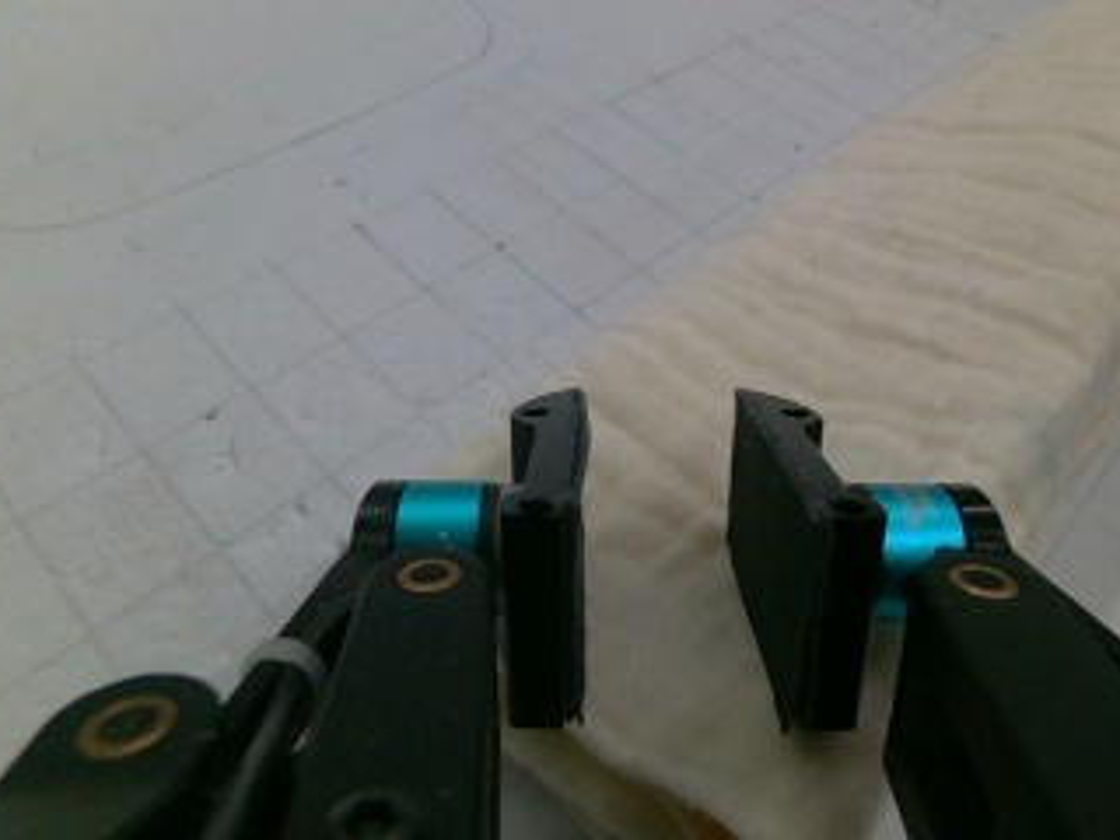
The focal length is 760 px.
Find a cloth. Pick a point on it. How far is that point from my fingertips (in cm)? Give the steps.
Where the fingertips would meet: at (649, 470), depth ≈ 11.4 cm
Cloth: at (943, 292), depth ≈ 13.7 cm
Forward = object depth − fingertip depth = 13.7 − 11.4 = 2.3 cm
Right of the fingertips ≈ 5.5 cm
Down from the fingertips ≈ -3.1 cm
Distance = √(forward² + right² + down²) = √(2.3² + 5.5² + (-3.1)²) = 6.7 cm
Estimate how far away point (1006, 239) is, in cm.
15.0
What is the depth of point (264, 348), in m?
0.141
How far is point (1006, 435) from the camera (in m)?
0.115
